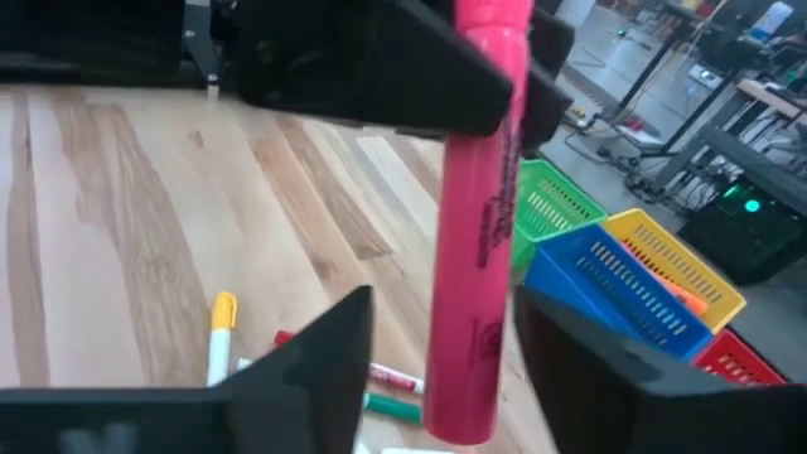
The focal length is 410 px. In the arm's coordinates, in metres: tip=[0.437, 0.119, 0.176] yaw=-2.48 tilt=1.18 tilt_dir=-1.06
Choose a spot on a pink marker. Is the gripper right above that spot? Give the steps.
Pink marker: pixel (477, 216)
Where the gripper would land: (445, 299)
Offset right in the image ≈ -0.006 m (measured parallel to the ground, though from here the point appears right of the landing spot)
Offset up in the image ≈ -0.001 m
Image right, in the arm's axes = (cos(yaw), sin(yaw)) = (cos(-2.48), sin(-2.48)) = (-0.789, -0.614)
Image up, in the arm's axes = (-sin(yaw), cos(yaw)) = (0.614, -0.789)
Move = offset right × image right + offset up × image up = -0.006 × (-0.789, -0.614) + (-0.001) × (0.614, -0.789) = (0.004, 0.004) m
New position = tip + move = (0.437, 0.119) + (0.004, 0.004) = (0.441, 0.123) m
Length of the move = √(0.004² + 0.004²) = 0.006 m
Lined up (within 0.02 m)? 0.006 < 0.02, so yes
